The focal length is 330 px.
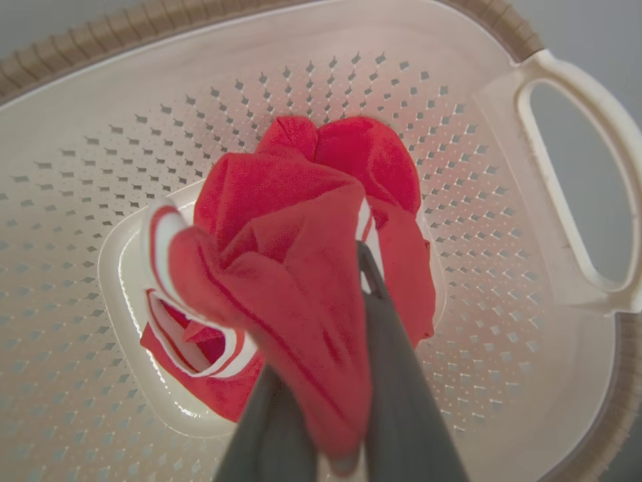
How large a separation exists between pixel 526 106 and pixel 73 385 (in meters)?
0.279

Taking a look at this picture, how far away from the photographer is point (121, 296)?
0.777 ft

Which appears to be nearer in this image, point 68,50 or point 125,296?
point 68,50

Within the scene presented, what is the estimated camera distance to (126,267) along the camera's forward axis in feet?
0.798

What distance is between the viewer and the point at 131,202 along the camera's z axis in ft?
0.767

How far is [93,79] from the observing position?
13.2cm

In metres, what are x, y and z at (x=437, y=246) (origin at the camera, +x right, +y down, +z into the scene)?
(0.097, 0.004, 0.269)

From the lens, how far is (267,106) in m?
0.196

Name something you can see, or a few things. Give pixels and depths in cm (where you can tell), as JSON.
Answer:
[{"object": "red clothes", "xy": [285, 295]}, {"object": "basket", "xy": [565, 375], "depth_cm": 16.3}]

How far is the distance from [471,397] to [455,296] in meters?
0.088

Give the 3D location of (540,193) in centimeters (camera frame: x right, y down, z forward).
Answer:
(12.0, -2.6, 17.1)

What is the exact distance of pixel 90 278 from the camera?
0.216 m

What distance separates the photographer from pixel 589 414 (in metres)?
0.143

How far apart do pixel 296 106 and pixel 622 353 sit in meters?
0.216

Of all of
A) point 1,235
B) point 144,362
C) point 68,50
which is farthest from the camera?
point 144,362

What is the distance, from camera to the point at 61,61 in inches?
4.84

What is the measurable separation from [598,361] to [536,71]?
0.143m

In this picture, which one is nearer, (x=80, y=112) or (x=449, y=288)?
(x=80, y=112)
